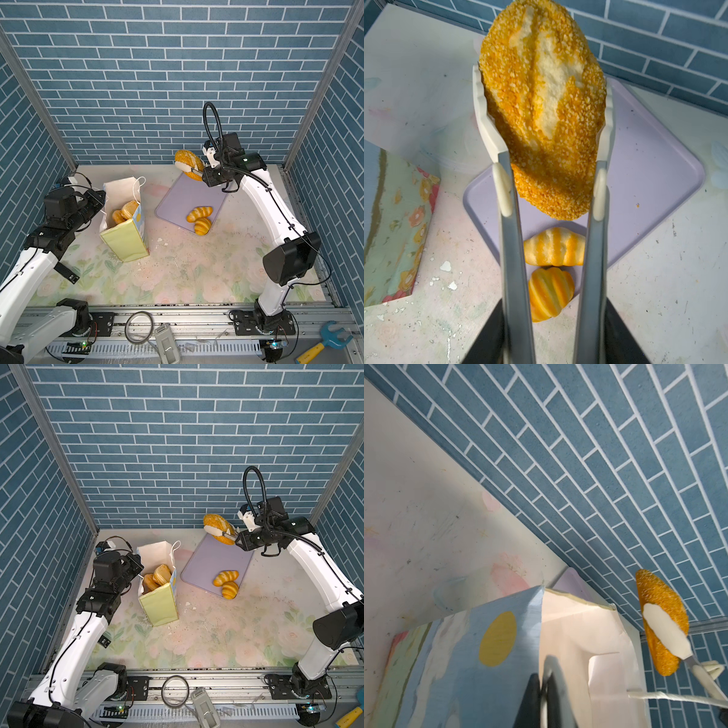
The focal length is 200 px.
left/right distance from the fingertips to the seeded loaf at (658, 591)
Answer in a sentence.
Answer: The horizontal offset in the image from the tool tip to the seeded loaf at (658, 591) is 20.5 cm to the right.
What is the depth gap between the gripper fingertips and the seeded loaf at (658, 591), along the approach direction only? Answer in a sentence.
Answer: Ignoring sideways offset, the seeded loaf at (658, 591) is ahead of the fingertips along the gripper's axis by 23.3 cm.
